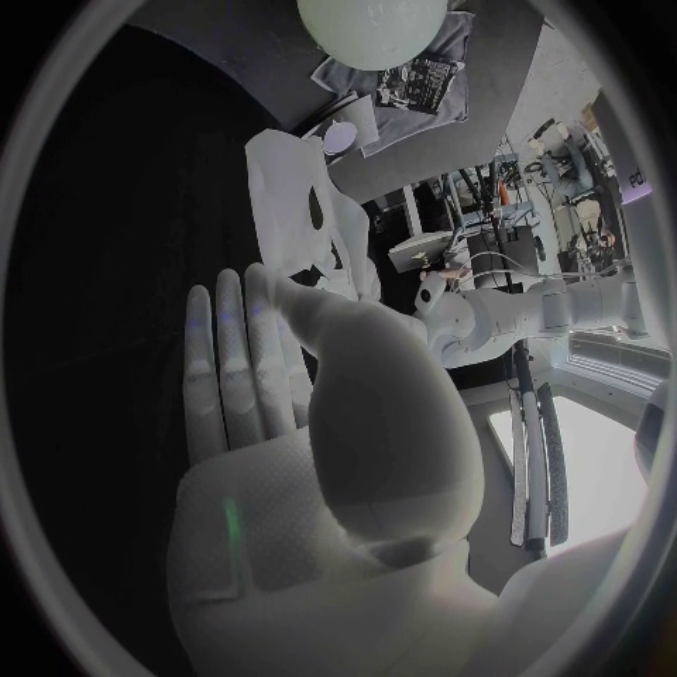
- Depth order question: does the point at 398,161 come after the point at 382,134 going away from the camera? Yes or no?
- yes
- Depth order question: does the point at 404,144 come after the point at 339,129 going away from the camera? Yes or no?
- yes
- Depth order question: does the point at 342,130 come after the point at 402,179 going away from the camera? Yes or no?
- no
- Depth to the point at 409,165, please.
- 50.8 centimetres
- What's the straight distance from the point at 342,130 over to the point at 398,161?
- 25.7 centimetres
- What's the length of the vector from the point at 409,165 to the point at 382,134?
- 18.9 centimetres
